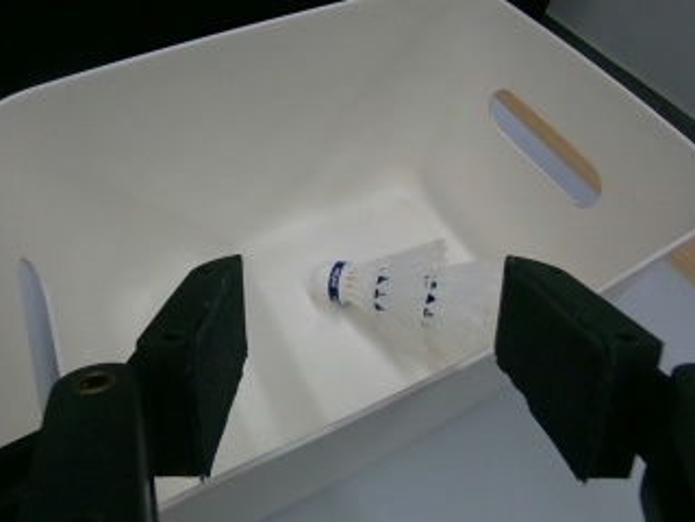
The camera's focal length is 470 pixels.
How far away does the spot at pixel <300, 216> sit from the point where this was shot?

32.7 centimetres

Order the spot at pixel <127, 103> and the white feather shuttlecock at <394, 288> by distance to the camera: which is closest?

The spot at pixel <127, 103>

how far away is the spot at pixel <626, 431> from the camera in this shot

7.2 centimetres

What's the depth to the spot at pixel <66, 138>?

21.0 centimetres

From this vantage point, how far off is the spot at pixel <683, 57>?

121.4 centimetres

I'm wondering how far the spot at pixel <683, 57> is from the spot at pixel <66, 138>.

147.4 centimetres

